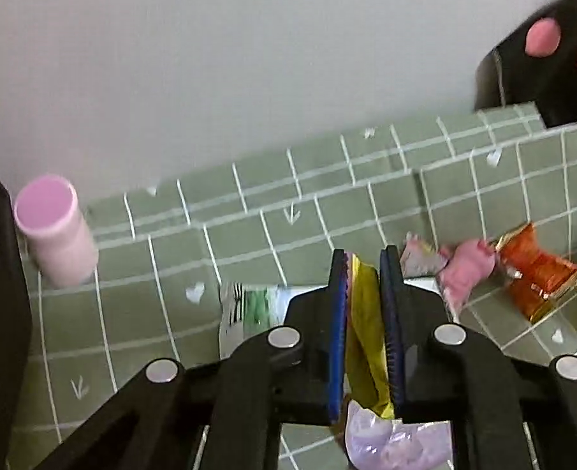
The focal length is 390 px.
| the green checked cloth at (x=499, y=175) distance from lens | 31 cm |
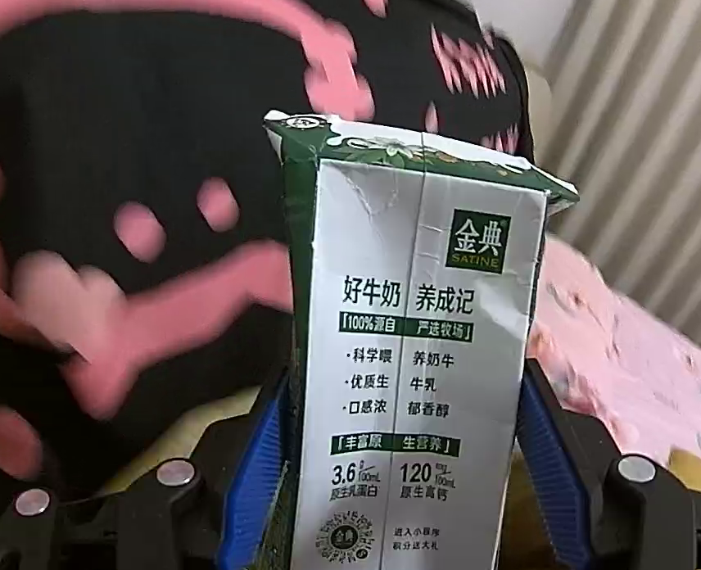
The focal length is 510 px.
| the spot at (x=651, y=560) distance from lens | 5 cm |
